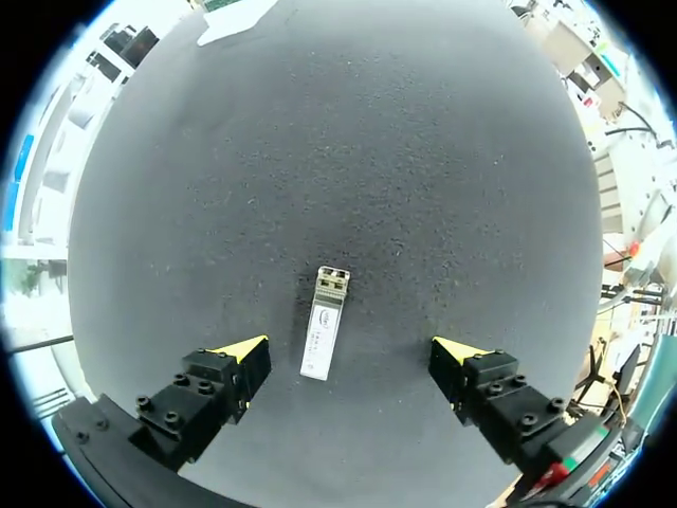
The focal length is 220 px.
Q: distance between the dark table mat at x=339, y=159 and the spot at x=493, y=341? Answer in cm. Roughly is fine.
13
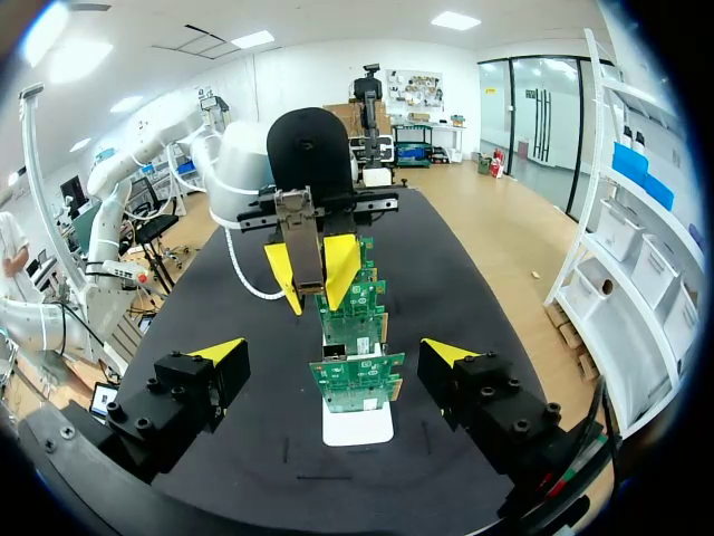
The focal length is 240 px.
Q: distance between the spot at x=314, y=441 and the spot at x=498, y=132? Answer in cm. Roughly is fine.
486
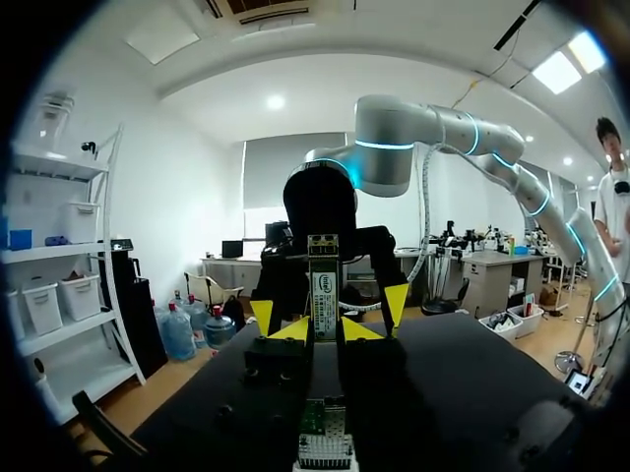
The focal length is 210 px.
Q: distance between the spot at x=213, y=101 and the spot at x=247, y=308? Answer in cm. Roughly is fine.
274
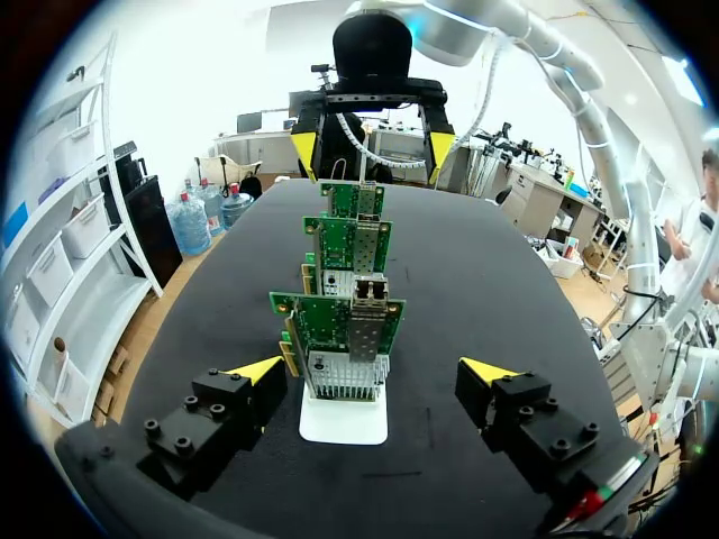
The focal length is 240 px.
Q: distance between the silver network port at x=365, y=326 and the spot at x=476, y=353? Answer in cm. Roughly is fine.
22
